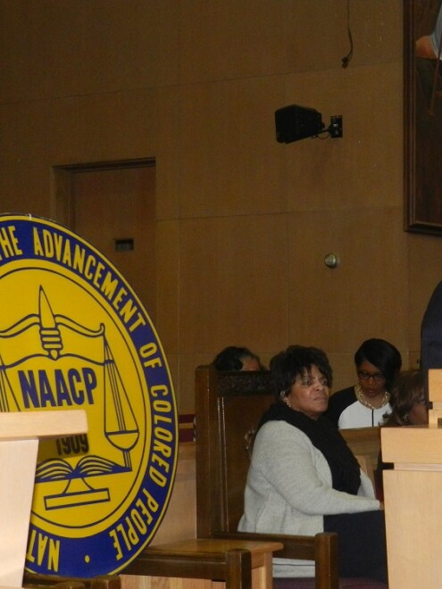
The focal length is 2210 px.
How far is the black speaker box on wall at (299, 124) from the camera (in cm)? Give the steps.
Endpoints: (274, 124), (324, 124)
Actual span ≈ 26.8 cm
Span in the image = 324 − 274 = 50 px
Depth = focal length × actual span / span in the image = 2210 × 26.8 / 50 = 1184.6 cm
